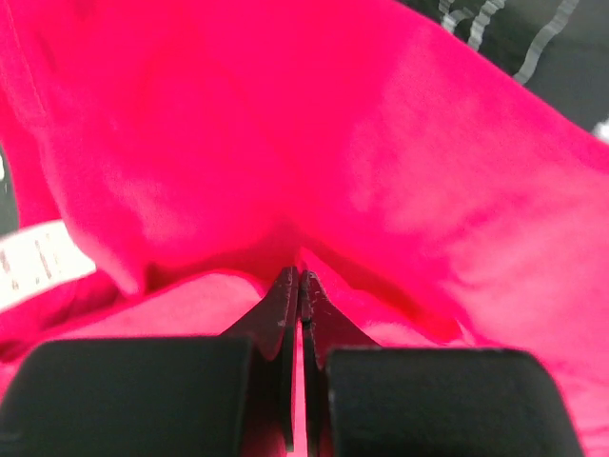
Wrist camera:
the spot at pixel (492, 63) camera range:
143 mm
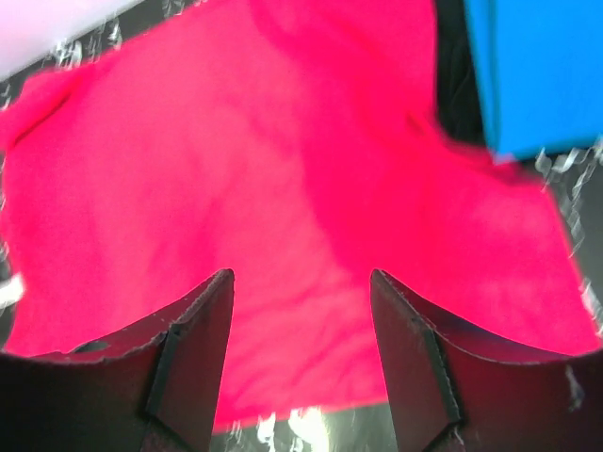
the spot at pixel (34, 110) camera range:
483 mm
